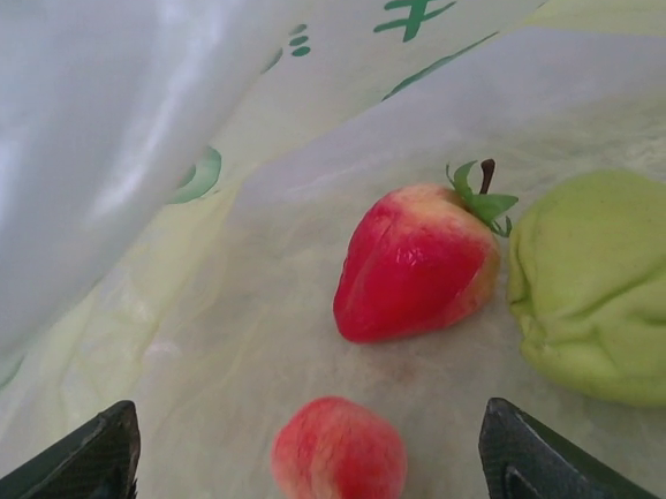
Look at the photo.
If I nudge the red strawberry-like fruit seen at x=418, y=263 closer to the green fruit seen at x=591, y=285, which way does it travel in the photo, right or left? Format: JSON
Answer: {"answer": "right"}
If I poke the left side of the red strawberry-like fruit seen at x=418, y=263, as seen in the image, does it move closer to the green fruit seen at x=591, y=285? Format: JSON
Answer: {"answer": "yes"}
